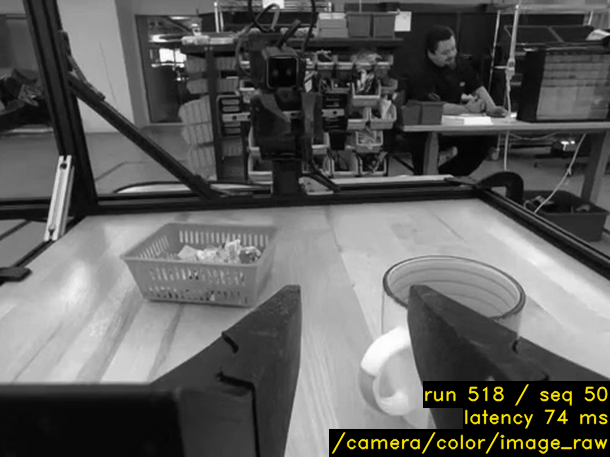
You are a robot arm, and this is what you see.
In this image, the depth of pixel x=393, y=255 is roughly 0.6 m.
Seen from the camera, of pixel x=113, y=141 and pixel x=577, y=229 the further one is pixel x=113, y=141.
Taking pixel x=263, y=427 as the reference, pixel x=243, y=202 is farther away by 0.7 m.
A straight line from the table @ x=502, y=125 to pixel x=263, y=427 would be 2.6 m long.
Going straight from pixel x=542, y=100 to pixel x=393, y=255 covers 2.3 m.
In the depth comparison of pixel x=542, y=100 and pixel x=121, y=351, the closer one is pixel x=121, y=351.
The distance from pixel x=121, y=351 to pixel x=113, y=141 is 4.9 m.
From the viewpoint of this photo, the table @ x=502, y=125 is 2.3 m away.
